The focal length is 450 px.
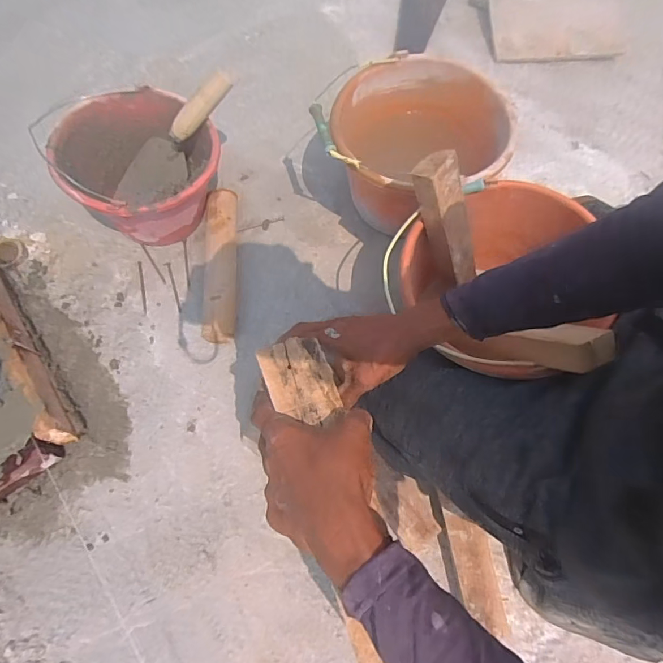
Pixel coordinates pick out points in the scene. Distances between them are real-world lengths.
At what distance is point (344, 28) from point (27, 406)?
1061mm

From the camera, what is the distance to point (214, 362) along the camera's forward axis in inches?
29.41

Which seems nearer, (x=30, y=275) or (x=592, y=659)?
(x=592, y=659)

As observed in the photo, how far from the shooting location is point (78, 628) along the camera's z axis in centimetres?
60.1

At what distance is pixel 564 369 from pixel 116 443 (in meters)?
0.628

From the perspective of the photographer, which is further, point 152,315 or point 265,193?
point 265,193

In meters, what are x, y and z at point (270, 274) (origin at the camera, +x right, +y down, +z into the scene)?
(-0.111, -0.104, 0.814)

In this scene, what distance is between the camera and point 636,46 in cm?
107.2

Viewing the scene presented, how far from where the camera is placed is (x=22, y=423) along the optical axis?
24.46 inches

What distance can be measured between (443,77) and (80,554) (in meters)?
0.930

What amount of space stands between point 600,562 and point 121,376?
674 millimetres

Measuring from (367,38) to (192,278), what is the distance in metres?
0.750

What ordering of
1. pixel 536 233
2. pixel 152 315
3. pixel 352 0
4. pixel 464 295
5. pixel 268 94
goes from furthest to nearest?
pixel 352 0, pixel 268 94, pixel 152 315, pixel 536 233, pixel 464 295

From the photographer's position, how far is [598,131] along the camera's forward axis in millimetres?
990

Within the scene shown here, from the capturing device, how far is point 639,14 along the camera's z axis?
3.611 ft

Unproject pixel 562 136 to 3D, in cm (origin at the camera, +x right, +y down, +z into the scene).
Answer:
(50.3, -42.5, 98.0)

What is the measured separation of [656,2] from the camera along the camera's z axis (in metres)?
1.109

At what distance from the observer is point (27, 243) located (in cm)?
80.8

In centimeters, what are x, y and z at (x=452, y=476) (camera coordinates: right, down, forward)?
(13.9, 16.7, 51.6)

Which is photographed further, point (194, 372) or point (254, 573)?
point (194, 372)

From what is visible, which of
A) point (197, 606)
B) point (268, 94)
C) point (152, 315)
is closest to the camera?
point (197, 606)

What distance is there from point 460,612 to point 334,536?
0.279ft

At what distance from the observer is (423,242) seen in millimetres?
641
